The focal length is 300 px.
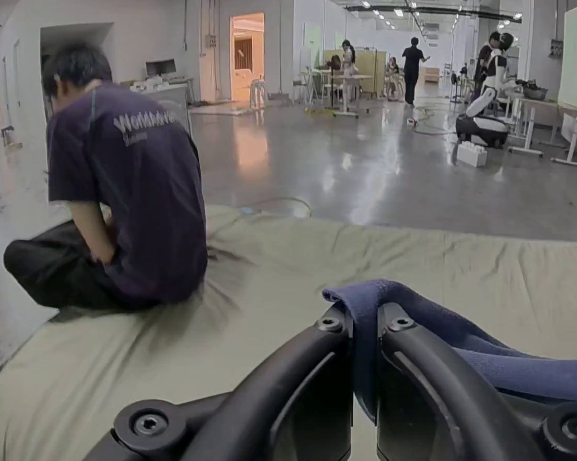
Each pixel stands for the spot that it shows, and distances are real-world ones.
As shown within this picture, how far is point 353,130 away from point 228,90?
4.293 metres

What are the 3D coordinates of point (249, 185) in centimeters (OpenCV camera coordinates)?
(-34.1, -37.4, 254.5)

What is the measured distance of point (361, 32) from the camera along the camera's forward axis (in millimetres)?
5624

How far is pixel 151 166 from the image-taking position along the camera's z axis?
0.561 metres

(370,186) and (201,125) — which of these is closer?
(370,186)

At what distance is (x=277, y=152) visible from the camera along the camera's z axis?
3.374 metres

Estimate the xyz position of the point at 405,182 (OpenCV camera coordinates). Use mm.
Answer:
(988, -398, 2366)

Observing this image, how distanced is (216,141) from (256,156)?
1.069 m

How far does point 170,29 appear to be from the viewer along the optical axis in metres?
5.946

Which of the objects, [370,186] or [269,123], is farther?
[269,123]

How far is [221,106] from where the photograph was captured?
6399 millimetres

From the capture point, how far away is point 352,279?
0.715 meters

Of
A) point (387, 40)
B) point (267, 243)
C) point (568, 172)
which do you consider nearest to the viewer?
point (267, 243)

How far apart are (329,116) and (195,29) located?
4.184 metres

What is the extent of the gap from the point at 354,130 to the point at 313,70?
2.690m

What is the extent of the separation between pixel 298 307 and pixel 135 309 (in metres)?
0.401

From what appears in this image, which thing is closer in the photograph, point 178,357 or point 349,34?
point 178,357

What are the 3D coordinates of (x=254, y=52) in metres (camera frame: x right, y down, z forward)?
(-1.045, -4.253, 6.393)

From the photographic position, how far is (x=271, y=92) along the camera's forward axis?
258.13 inches

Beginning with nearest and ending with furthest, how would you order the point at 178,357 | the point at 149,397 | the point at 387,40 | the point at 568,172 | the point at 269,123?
the point at 149,397, the point at 178,357, the point at 568,172, the point at 269,123, the point at 387,40

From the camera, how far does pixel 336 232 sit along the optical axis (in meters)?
0.905

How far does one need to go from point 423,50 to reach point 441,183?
4.849 metres

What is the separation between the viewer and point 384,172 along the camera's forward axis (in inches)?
103.58
